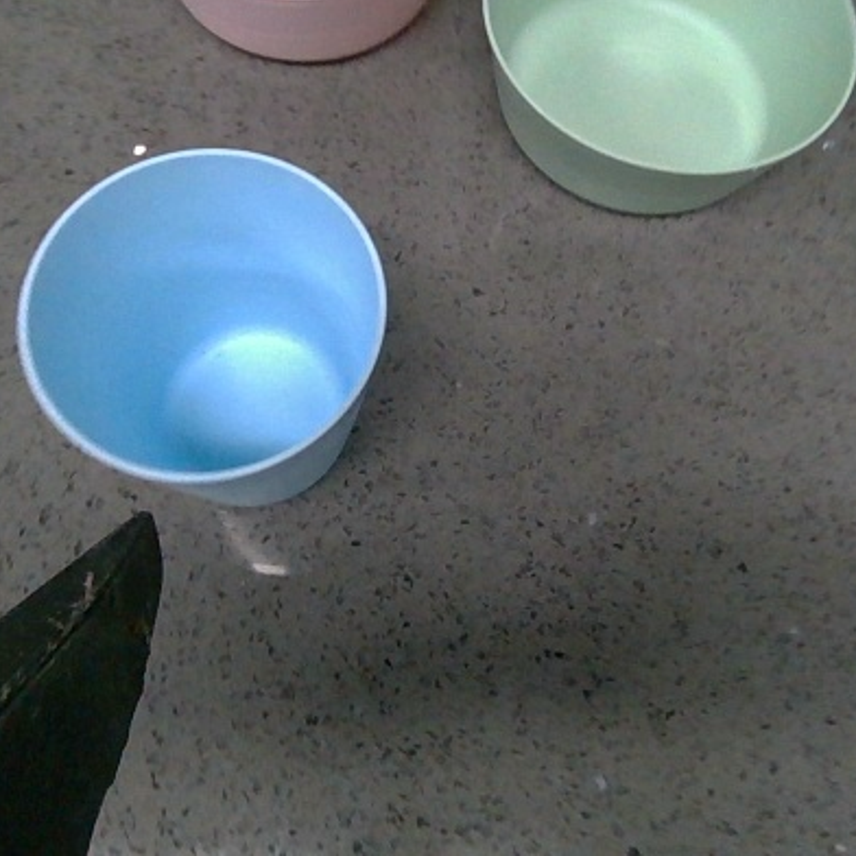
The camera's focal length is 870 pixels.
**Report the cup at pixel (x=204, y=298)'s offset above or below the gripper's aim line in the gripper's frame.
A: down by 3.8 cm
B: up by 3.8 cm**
A: down by 3.8 cm

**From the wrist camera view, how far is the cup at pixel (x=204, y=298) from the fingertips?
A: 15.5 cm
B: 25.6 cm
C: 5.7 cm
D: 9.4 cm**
A: 15.5 cm

